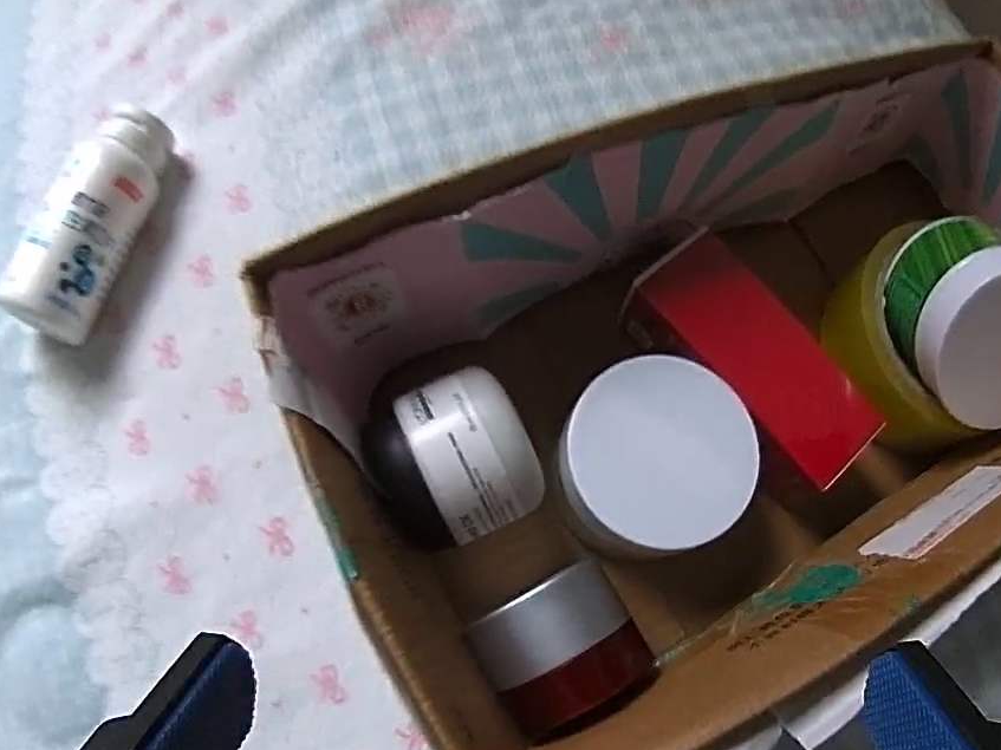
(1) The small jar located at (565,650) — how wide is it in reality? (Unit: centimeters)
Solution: 4.9 cm, roughly.
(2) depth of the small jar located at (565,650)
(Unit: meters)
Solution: The small jar located at (565,650) sits about 0.218 m away.
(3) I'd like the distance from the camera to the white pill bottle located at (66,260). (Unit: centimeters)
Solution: I'd estimate 24.4 cm.
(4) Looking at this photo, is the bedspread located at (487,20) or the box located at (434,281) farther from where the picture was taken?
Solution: That would be the bedspread.
